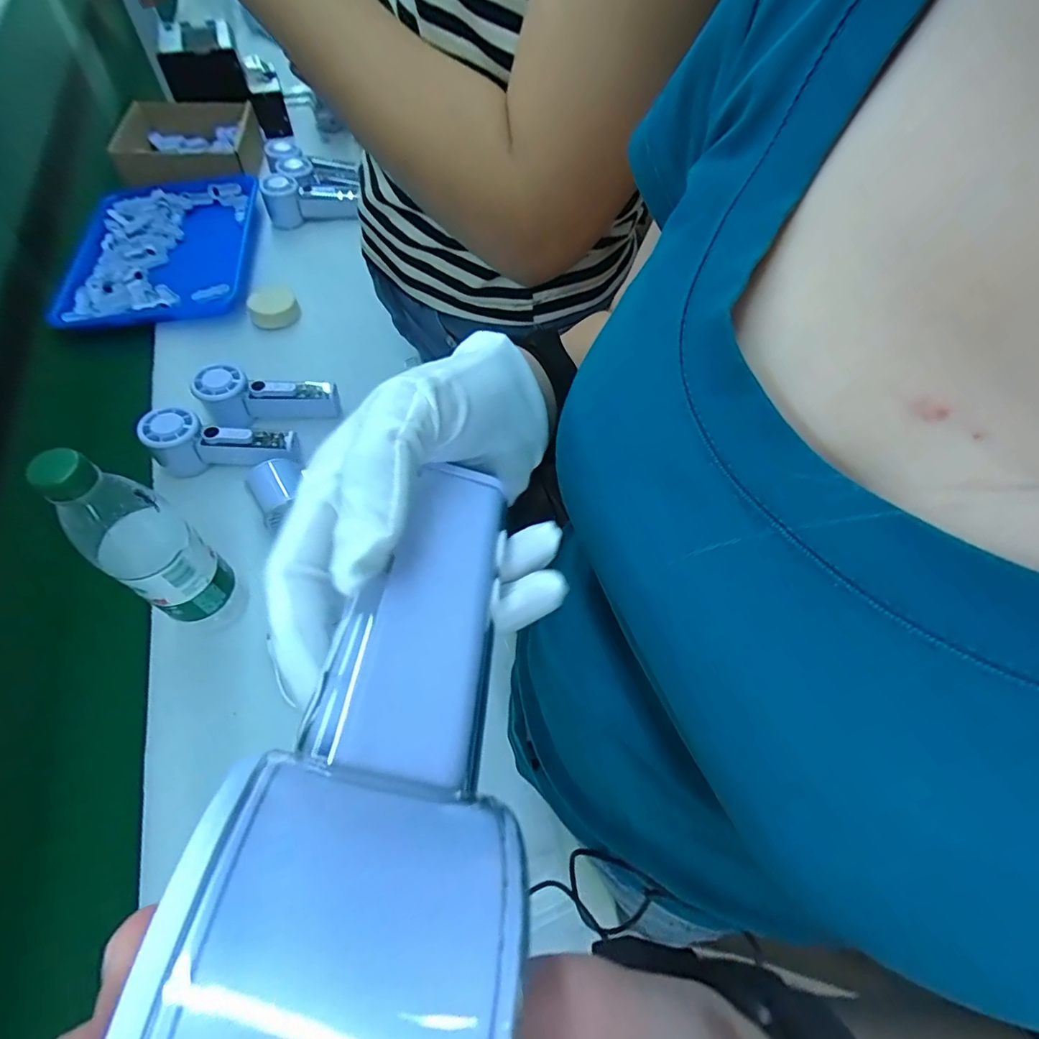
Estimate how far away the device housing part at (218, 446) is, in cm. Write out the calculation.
Edge pixels: (136, 427), (299, 460)
Physical size ≈ 18.2 cm
Size in the image = sqrt((299 - 136)^2 + (460 - 427)^2) = 166 px
Focal length ≈ 530 px
Distance = focal length * physical size / size in the image = 530 * 18.2 / 166 = 58.1 cm
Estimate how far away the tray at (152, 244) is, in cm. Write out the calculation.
Edge pixels: (59, 287), (250, 266)
Physical size ≈ 28.7 cm
Size in the image = sqrt((250 - 59)^2 + (287 - 266)^2) = 192 px
Distance = focal length * physical size / size in the image = 530 * 28.7 / 192 = 79.2 cm
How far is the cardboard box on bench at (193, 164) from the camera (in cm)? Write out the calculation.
Edge pixels: (107, 149), (262, 133)
Physical size ≈ 26.5 cm
Size in the image = sqrt((262 - 107)^2 + (149 - 133)^2) = 156 px
Distance = focal length * physical size / size in the image = 530 * 26.5 / 156 = 90.0 cm
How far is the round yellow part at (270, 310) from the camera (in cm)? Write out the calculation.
Edge pixels: (246, 306), (300, 306)
Physical size ≈ 7.5 cm
Size in the image = 300 - 246 = 54 px
Distance = focal length * physical size / size in the image = 530 * 7.5 / 54 = 73.6 cm
